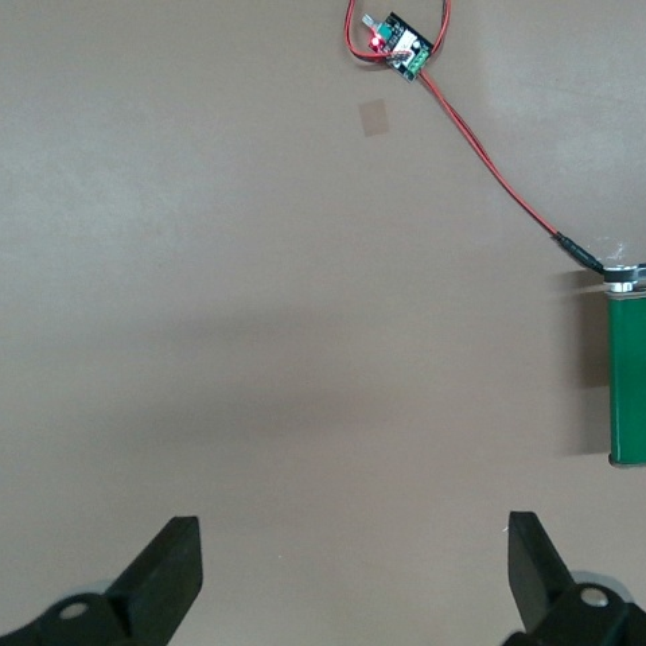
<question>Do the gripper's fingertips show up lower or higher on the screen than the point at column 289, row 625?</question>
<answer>higher</answer>
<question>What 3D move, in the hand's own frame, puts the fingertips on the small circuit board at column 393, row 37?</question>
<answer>0.013 m to the right, 0.293 m up, 0.319 m forward</answer>
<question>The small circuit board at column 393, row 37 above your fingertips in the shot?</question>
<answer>yes</answer>
